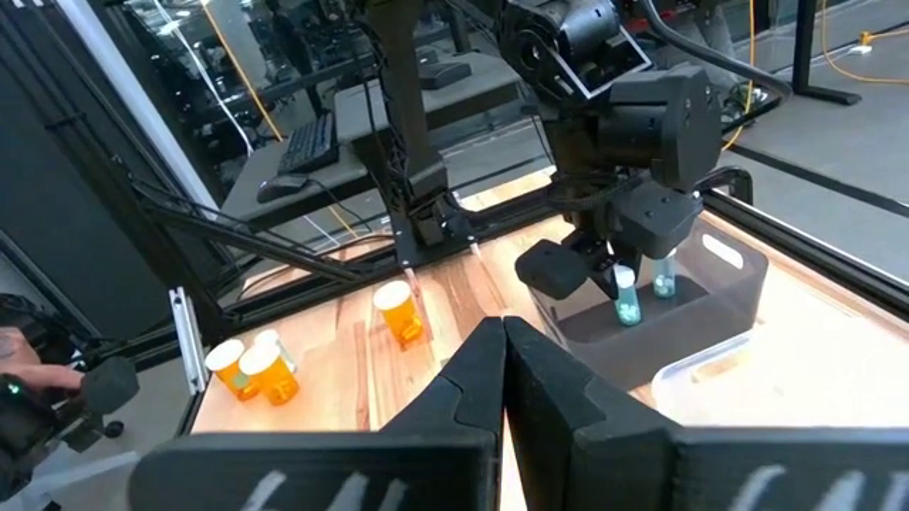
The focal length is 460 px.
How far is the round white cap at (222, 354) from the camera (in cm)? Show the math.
Physical size ≈ 4.7 cm
Edges: (206, 366), (241, 343)
Apparent size = sqrt((241 - 206)^2 + (366 - 343)^2) = 42 px
Depth = focal length * physical size / apparent size = 460 * 4.7 / 42 = 51.5 cm
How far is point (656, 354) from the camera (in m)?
0.40
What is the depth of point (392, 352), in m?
0.56
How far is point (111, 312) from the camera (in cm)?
242.9
